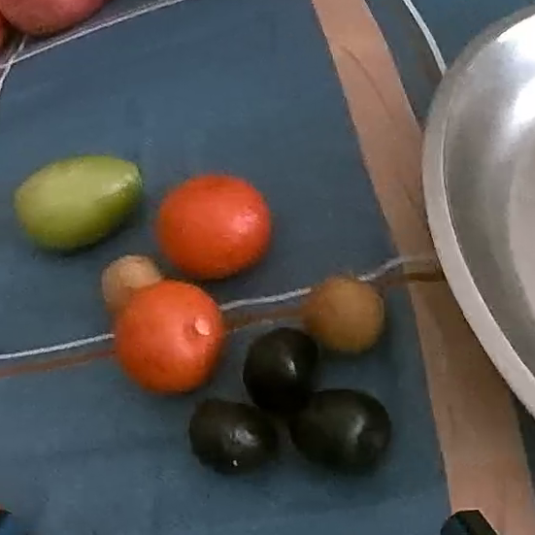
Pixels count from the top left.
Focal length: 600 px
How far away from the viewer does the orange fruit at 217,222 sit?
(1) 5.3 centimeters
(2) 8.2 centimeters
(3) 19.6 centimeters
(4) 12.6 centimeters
3
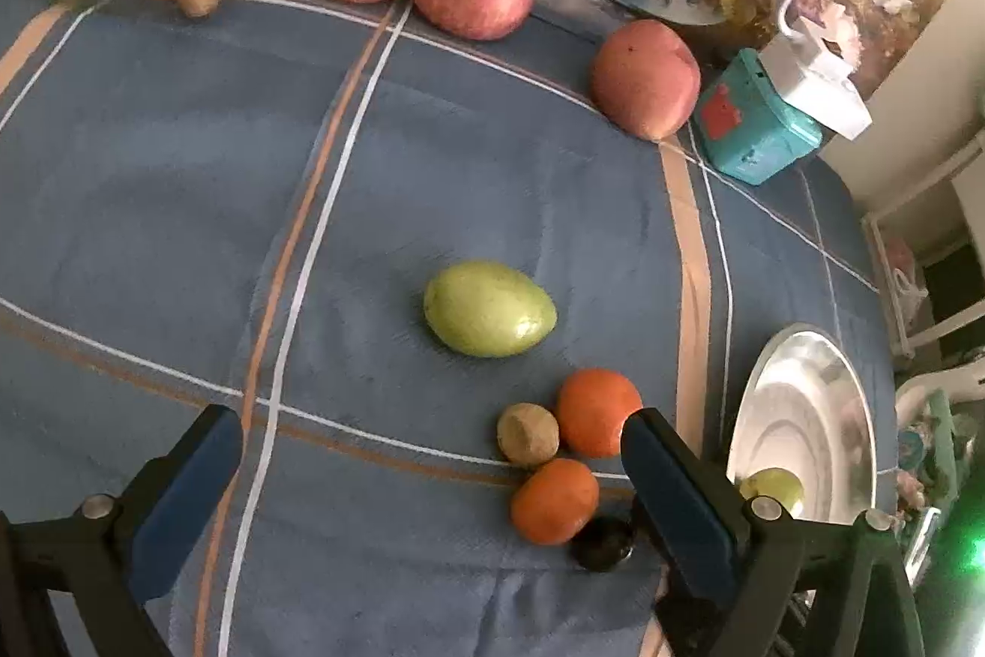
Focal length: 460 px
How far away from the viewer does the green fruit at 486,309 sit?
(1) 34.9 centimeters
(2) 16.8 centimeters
2
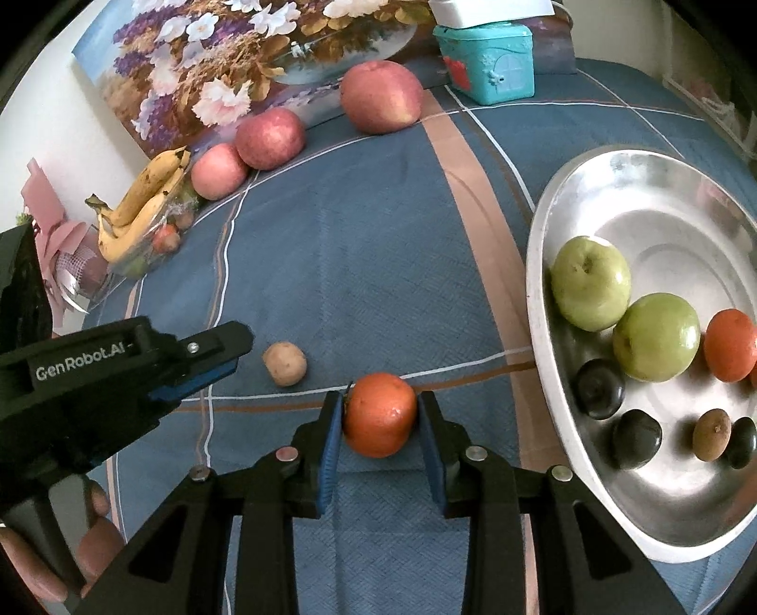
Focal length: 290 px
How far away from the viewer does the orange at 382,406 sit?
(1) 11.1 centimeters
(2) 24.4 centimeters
1
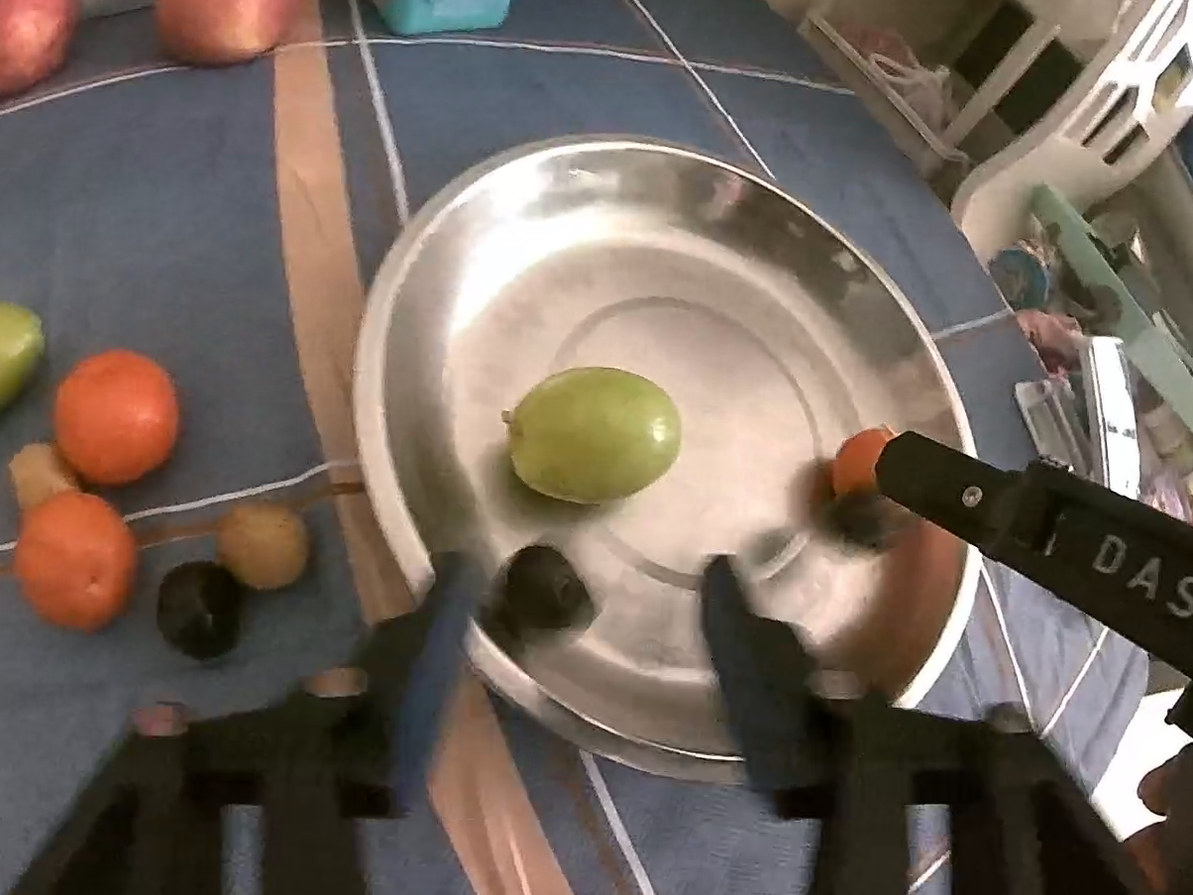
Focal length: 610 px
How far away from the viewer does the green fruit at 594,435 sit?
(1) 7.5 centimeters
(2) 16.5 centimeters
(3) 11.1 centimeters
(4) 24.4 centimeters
2
